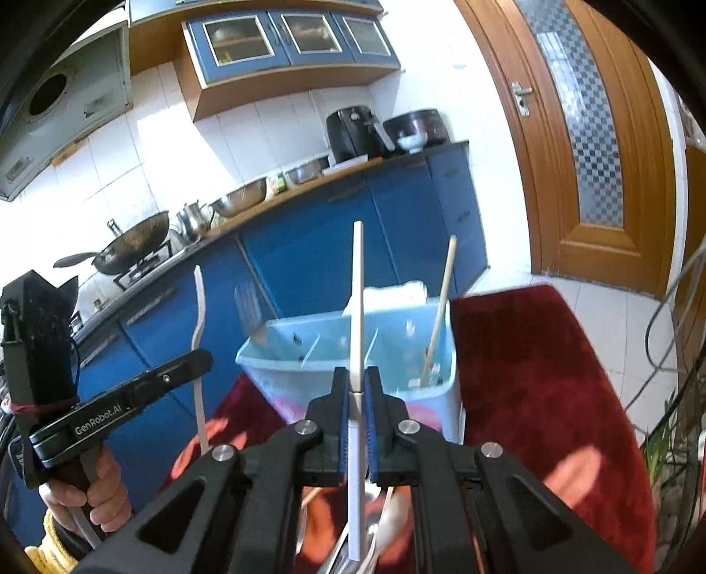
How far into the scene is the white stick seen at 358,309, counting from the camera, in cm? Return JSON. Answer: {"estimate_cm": 13.4}
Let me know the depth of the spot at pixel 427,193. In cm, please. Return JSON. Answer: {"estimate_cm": 106.7}
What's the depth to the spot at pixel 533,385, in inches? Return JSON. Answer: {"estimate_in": 9.8}
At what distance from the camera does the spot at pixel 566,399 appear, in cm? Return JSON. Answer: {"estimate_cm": 21.1}
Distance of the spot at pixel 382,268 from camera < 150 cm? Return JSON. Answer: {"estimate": true}
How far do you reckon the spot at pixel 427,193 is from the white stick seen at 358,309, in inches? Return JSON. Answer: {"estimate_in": 43.3}
